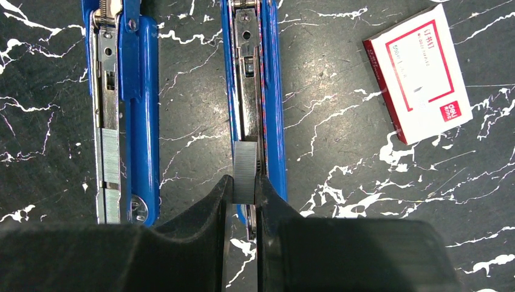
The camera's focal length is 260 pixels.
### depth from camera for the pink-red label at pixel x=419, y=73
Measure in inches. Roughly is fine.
The camera is 6 inches from the pink-red label at pixel x=419, y=73.

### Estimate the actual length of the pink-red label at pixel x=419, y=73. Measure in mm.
Approximately 69 millimeters.

